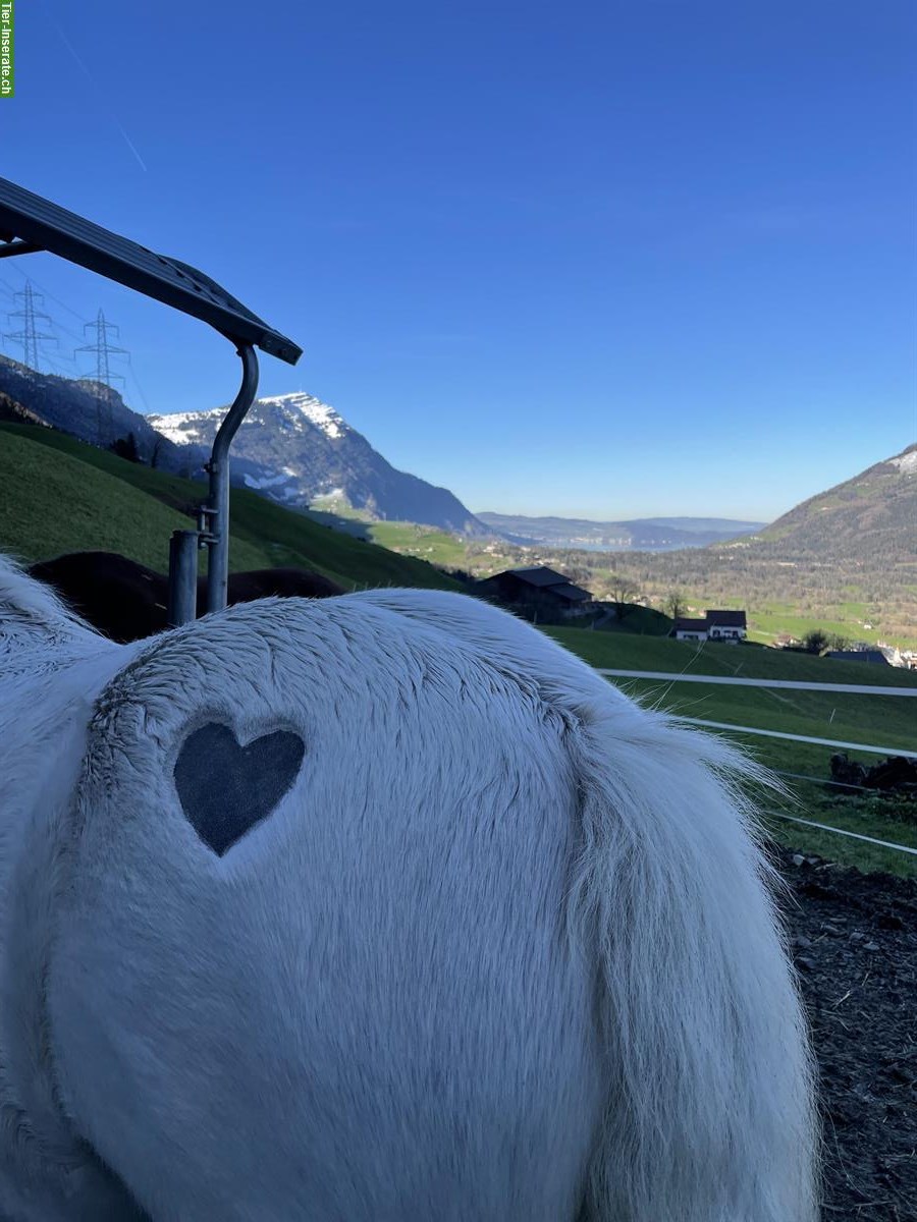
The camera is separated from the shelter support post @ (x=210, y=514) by 330.0 cm.
